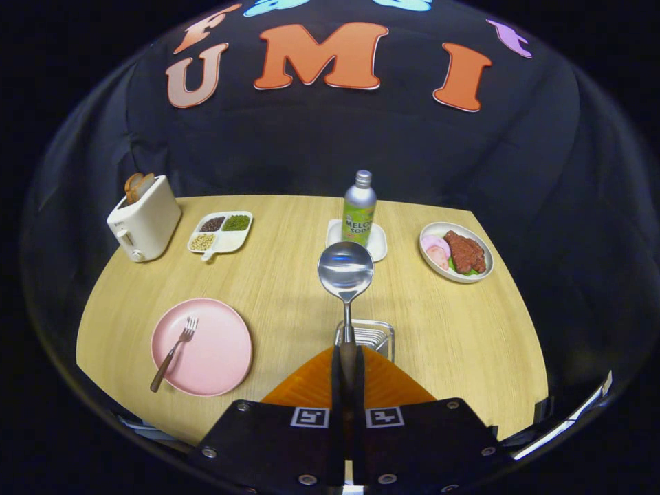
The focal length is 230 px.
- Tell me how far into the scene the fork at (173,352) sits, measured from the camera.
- 28.6 cm, roughly.
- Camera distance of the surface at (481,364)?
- Around 27.4 cm.
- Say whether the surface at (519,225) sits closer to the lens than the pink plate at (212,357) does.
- No
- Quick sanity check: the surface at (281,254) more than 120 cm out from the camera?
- No
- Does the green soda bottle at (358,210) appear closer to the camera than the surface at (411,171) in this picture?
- Yes
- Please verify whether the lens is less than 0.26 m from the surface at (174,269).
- No
